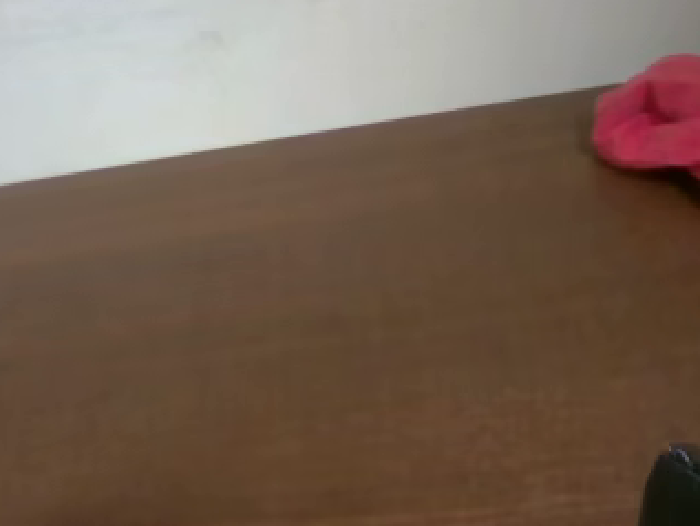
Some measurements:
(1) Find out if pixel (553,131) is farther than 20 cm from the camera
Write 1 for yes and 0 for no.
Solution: 1
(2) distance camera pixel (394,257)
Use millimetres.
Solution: Roughly 447 mm
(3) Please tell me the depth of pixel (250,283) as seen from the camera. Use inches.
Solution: Roughly 17.5 in
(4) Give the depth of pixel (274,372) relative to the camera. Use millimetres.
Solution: Roughly 374 mm
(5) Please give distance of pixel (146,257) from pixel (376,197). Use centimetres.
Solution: Roughly 16.7 cm
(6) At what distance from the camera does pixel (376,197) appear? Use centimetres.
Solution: Roughly 51.3 cm
